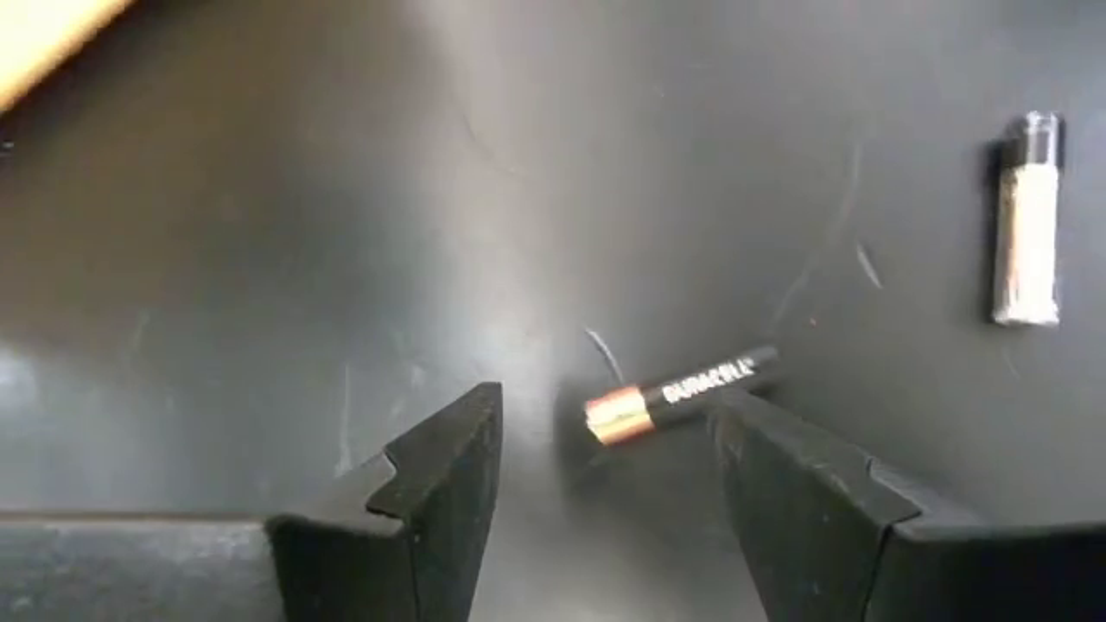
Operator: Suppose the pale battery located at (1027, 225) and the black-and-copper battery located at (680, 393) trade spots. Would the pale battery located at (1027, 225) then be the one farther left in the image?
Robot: yes
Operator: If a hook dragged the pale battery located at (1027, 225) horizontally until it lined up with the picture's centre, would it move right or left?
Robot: left
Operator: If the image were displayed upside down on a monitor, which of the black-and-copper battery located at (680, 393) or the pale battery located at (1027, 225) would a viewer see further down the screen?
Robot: the pale battery
